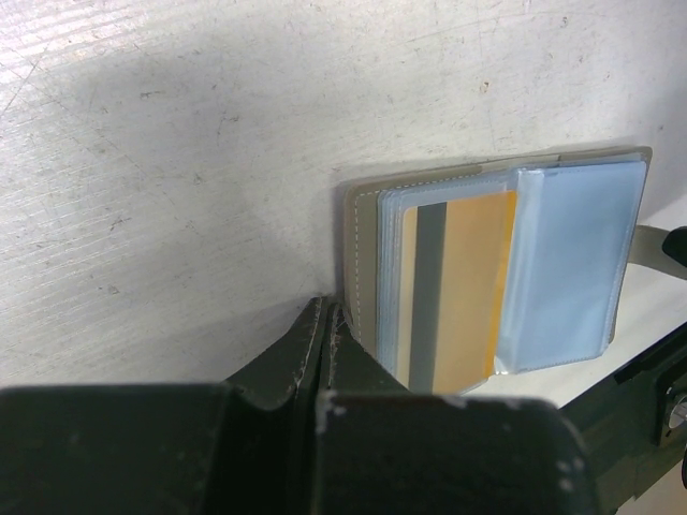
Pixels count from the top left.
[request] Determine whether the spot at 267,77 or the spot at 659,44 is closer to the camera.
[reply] the spot at 267,77
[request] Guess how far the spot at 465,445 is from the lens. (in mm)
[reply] 31 mm
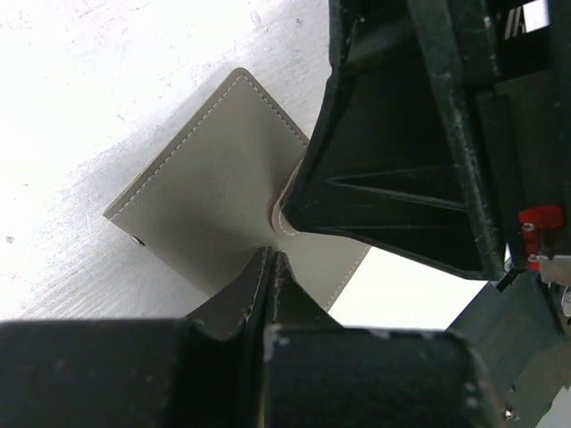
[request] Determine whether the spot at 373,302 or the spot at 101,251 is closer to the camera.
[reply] the spot at 101,251
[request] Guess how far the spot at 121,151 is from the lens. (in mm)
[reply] 135 mm
